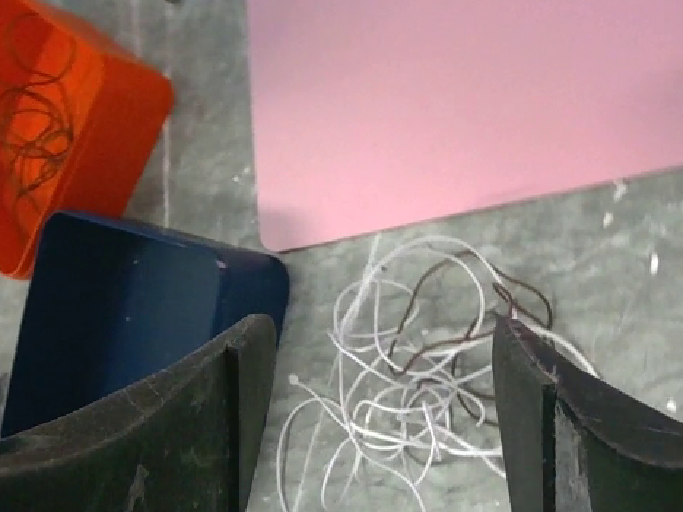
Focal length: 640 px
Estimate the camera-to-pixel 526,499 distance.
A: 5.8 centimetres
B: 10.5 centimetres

B

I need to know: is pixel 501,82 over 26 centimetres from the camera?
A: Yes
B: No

A

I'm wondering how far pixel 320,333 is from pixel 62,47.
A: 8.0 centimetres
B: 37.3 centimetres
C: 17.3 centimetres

B

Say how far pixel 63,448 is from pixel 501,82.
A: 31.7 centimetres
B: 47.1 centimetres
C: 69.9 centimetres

A

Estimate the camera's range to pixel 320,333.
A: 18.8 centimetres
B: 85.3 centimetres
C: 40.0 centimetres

C

